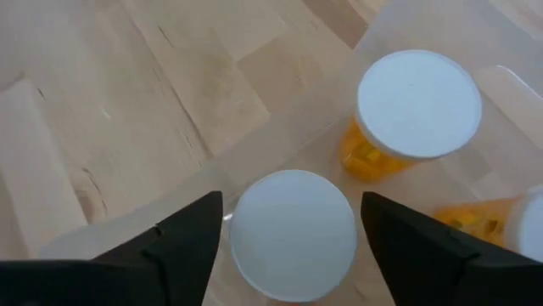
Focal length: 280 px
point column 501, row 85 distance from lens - 0.18 m
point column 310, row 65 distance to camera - 0.19 m
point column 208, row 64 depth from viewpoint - 0.20 m
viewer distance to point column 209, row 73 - 0.20 m
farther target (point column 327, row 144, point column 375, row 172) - point column 327, row 144
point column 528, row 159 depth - 0.16 m
